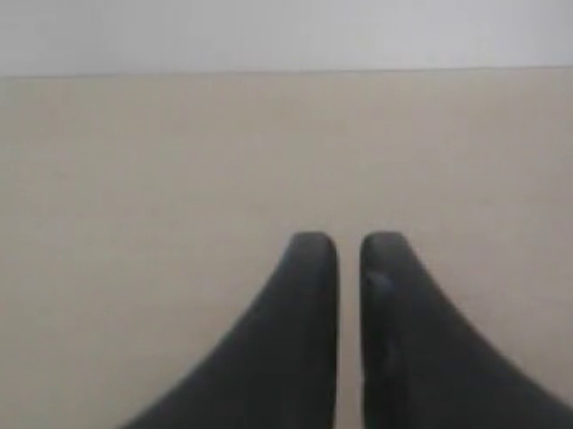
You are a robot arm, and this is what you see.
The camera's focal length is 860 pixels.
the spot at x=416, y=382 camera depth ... 7.7 centimeters
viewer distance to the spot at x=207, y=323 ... 43.3 centimeters
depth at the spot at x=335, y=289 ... 9.9 centimeters
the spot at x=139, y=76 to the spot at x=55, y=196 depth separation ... 15.1 centimeters
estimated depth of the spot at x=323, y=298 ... 9.7 centimeters
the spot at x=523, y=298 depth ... 43.0 centimeters
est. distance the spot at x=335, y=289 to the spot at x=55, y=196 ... 47.3 centimeters
